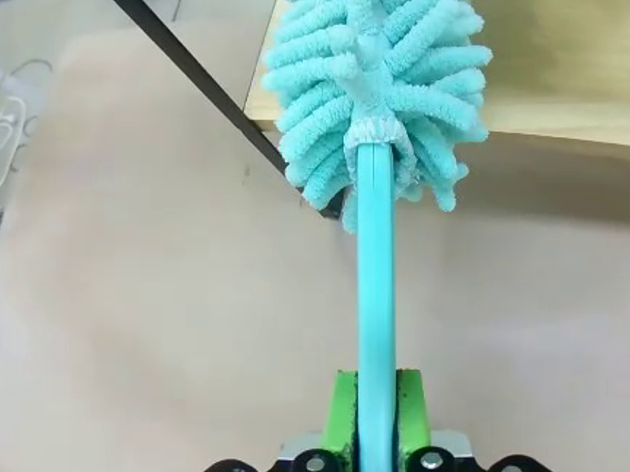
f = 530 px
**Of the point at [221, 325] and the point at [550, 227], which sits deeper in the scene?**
point at [221, 325]

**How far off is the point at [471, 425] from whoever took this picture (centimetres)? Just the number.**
34.4

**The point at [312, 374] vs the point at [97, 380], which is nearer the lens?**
point at [312, 374]

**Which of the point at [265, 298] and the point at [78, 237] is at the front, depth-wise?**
point at [265, 298]

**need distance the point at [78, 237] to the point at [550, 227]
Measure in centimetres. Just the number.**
43.6

